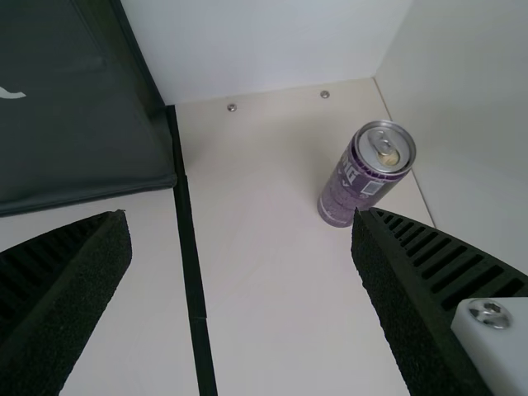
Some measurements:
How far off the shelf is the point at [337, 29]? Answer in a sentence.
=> Relative to the shelf, the height of the point at [337, 29] is 0.095 meters.
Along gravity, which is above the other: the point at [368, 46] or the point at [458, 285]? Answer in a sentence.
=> Of the point at [368, 46] and the point at [458, 285], the point at [458, 285] is higher.
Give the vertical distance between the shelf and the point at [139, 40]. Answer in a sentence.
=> Relative to the shelf, the height of the point at [139, 40] is 0.111 meters.
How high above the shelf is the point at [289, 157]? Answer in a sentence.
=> The point at [289, 157] is 0.000 meters above the shelf.
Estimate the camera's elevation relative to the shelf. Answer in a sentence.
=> The lens's height over the shelf is 0.385 meters.
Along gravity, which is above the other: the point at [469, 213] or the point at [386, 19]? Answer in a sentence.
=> Of the point at [469, 213] and the point at [386, 19], the point at [386, 19] is higher.
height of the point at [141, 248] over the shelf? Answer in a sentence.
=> Measured up from the shelf, the point at [141, 248] is at 0.000 meters.
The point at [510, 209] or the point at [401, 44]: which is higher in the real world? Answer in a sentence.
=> Of the point at [510, 209] and the point at [401, 44], the point at [510, 209] is higher.
